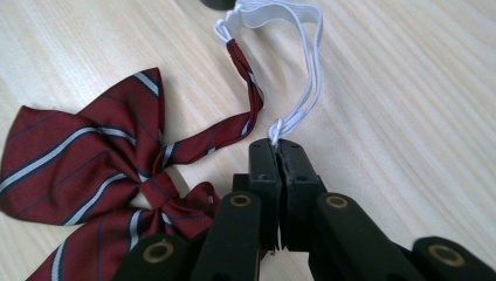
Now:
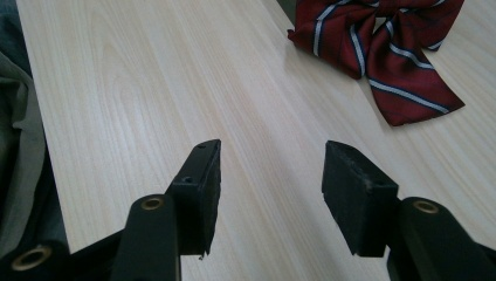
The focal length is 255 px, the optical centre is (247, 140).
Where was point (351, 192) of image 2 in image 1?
on the gripper
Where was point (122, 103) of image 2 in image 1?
out of view
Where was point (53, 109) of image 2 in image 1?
out of view
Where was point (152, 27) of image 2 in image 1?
out of view
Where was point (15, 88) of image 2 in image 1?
out of view
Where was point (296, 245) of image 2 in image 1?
out of view
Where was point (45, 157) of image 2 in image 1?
out of view
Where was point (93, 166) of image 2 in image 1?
out of view
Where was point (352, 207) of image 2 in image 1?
on the gripper
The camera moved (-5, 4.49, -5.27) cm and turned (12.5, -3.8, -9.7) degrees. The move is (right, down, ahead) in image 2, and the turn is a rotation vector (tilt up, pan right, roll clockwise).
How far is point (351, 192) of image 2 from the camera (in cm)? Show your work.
Match in image 1: it moves with the camera, so can't triangulate
Estimated depth: about 8.1 cm
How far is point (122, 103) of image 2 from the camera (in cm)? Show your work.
Match in image 1: out of view, so can't triangulate
Estimated depth: about 20.9 cm
